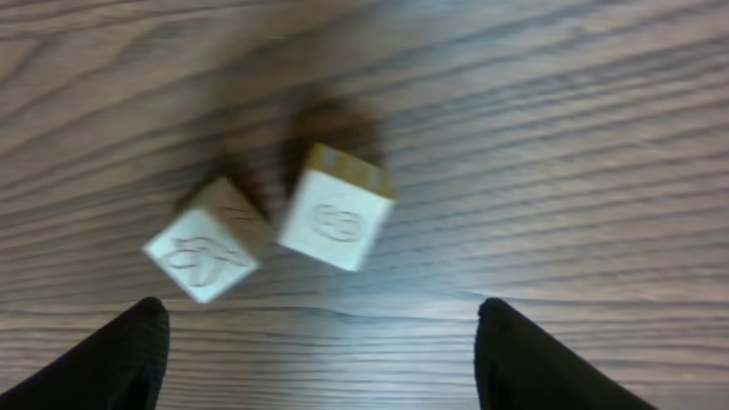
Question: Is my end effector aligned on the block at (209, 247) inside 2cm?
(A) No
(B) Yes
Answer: (A) No

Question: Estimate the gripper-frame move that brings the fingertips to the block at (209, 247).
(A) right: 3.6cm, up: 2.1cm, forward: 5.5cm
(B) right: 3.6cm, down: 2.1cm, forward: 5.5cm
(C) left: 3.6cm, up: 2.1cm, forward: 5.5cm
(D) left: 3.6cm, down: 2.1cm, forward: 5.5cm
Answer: (D) left: 3.6cm, down: 2.1cm, forward: 5.5cm

